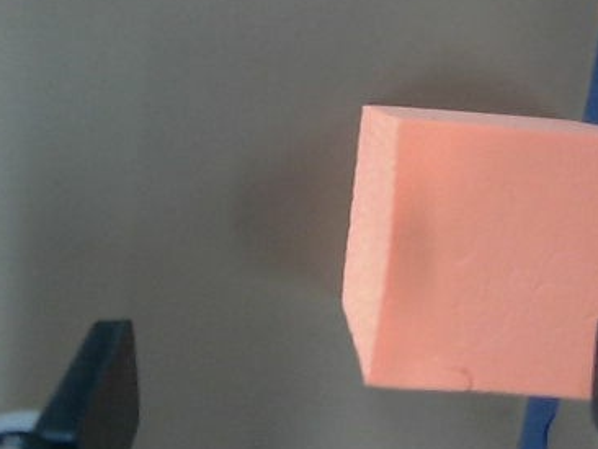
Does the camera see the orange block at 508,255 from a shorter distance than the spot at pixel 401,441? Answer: yes
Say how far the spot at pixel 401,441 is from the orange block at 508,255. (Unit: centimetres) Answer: about 10 cm
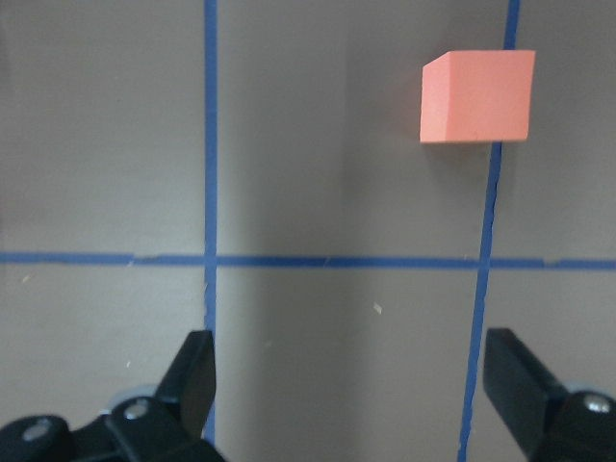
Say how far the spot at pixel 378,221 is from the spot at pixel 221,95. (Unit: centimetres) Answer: about 17 cm
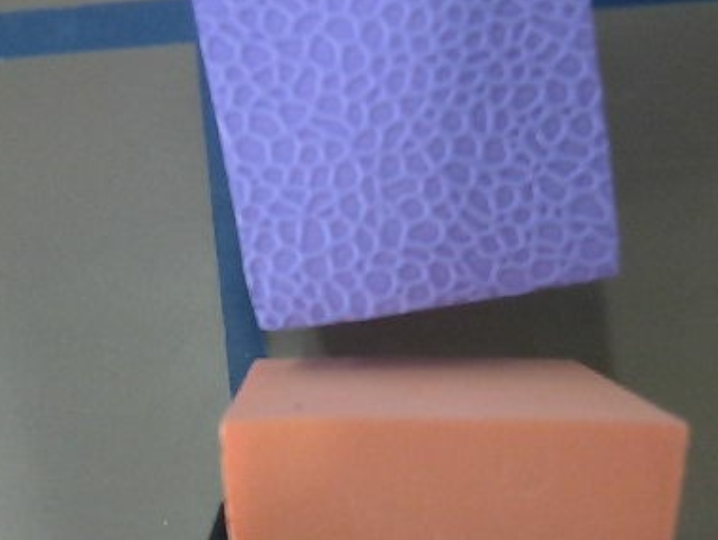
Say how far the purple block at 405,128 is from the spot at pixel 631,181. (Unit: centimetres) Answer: about 9 cm
